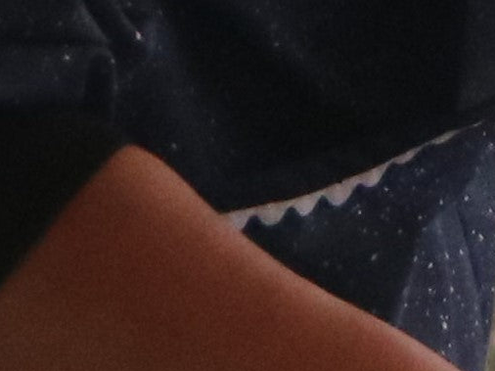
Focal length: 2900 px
i need the depth for the white rickrack trim @ 329,191
Give it in inches. Roughly is fine. Spell it out. Answer: thirty-seven inches
